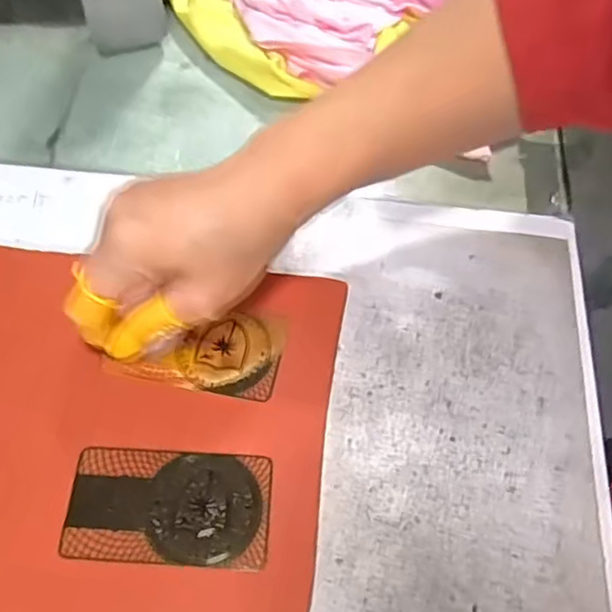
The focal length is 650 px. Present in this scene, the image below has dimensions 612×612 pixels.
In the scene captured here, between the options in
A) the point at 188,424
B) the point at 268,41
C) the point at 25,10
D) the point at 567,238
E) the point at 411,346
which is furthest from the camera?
the point at 25,10

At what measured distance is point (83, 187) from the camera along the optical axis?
0.39 m

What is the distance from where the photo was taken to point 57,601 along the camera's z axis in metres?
0.25

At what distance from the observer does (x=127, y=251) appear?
0.27 meters

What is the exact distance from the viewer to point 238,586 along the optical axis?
0.26 metres

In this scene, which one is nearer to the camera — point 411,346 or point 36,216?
point 411,346

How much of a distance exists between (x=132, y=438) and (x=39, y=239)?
14.6cm

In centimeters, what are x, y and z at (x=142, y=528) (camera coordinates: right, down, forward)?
(-6.9, 9.4, 26.7)

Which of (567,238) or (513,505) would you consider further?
(567,238)

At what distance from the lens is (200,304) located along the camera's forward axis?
289 mm

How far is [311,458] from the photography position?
29.0 centimetres

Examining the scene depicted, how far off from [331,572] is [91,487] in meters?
0.11

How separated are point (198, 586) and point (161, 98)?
0.32 m

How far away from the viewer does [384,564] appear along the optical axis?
270mm

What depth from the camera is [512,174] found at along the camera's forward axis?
15.86 inches

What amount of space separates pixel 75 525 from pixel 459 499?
0.545 feet

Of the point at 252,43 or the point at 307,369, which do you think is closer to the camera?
the point at 307,369

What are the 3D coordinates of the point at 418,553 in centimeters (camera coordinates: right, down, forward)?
(4.7, 10.4, 27.1)

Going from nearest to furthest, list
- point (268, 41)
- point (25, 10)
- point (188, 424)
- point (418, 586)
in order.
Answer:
point (418, 586) < point (188, 424) < point (268, 41) < point (25, 10)

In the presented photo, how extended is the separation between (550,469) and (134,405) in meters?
0.19

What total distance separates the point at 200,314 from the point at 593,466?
19.0cm

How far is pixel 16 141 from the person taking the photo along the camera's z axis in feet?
1.38

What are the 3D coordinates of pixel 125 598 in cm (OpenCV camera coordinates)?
(-7.2, 11.6, 25.0)
